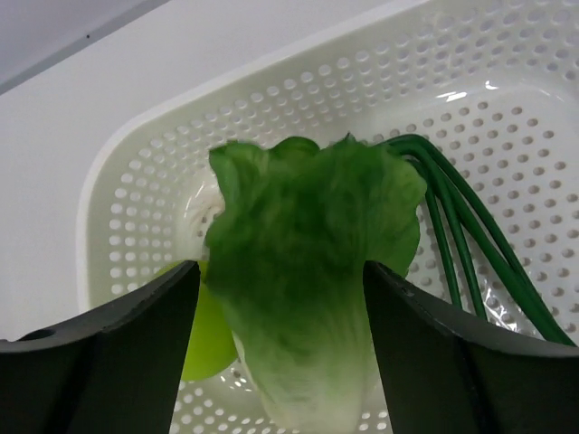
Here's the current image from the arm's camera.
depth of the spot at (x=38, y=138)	39.7 centimeters.
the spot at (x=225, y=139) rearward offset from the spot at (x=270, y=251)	12.2 centimeters.
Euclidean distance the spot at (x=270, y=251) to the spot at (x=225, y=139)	14.8 centimeters.
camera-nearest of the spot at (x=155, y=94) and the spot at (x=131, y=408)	The spot at (x=131, y=408).
